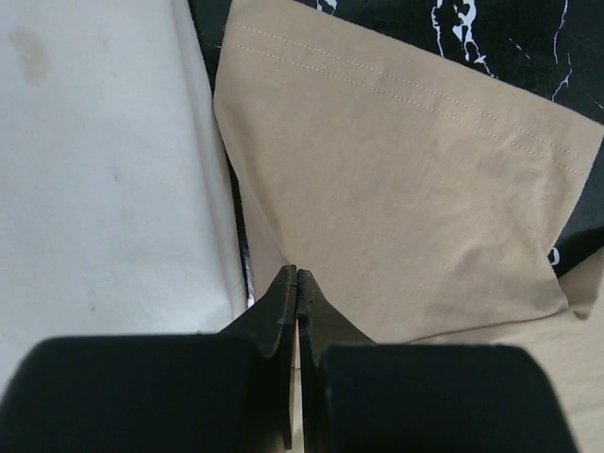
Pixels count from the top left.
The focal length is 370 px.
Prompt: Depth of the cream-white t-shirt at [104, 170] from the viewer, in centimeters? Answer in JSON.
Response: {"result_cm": 14.0}

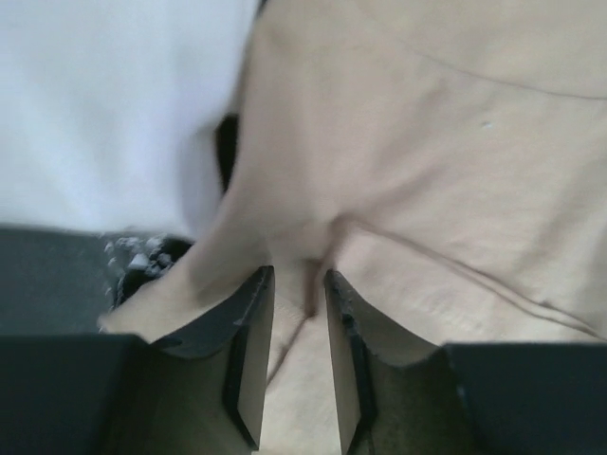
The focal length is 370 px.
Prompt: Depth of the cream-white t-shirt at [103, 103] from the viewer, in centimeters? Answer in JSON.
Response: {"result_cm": 9.8}

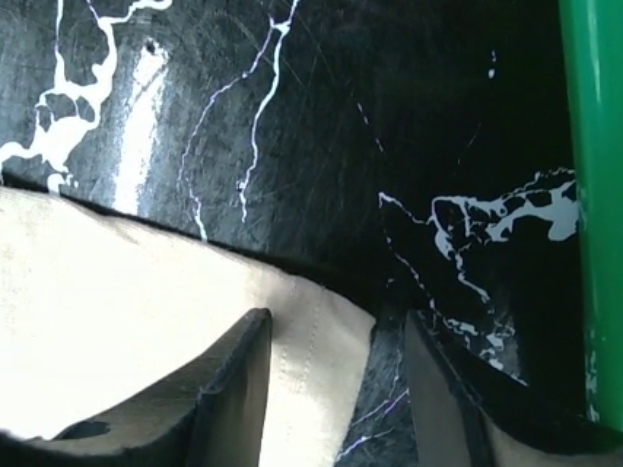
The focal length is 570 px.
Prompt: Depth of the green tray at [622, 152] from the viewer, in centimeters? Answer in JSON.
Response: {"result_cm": 6.9}

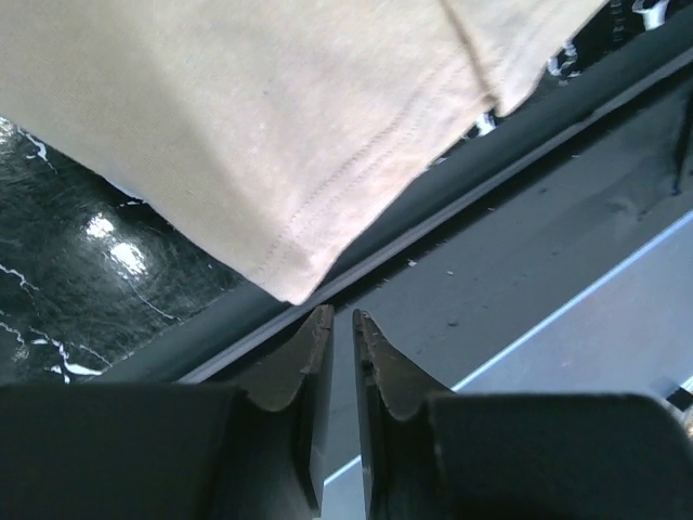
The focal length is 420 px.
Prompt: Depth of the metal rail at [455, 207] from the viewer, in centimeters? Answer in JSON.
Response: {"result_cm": 21.1}

